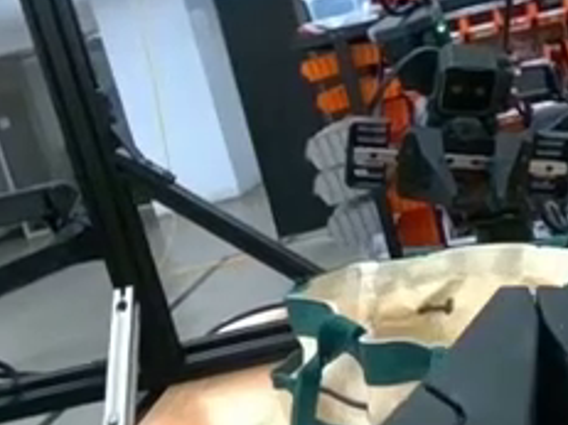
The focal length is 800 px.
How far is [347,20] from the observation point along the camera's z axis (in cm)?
281.4

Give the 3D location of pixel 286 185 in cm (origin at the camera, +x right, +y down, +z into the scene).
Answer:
(3.7, -17.3, 514.1)

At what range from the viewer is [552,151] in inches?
23.70

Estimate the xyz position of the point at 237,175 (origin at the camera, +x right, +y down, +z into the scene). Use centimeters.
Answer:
(-29.2, -25.7, 566.0)

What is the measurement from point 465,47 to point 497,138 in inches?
3.14

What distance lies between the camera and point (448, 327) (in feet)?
1.539

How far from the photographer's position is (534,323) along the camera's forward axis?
8.9 centimetres

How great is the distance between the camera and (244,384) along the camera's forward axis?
778 mm

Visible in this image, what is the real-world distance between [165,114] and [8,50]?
1.023m

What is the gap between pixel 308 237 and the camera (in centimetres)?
507.1

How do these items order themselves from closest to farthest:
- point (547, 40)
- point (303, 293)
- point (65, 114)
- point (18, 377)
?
point (303, 293) → point (65, 114) → point (18, 377) → point (547, 40)

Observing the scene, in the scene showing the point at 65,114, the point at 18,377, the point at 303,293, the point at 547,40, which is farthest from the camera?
the point at 547,40

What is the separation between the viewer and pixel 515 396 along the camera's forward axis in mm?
71

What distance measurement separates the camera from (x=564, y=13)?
7.231ft

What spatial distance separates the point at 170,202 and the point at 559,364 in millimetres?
727

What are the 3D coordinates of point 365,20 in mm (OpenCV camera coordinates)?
(288, -671, 2770)

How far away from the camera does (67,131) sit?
79.3 cm

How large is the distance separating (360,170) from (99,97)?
30.1cm

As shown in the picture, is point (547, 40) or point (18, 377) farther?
point (547, 40)

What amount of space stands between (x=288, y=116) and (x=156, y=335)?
4.324 meters

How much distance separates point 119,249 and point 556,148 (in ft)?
1.411

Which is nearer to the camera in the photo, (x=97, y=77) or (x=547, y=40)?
(x=97, y=77)
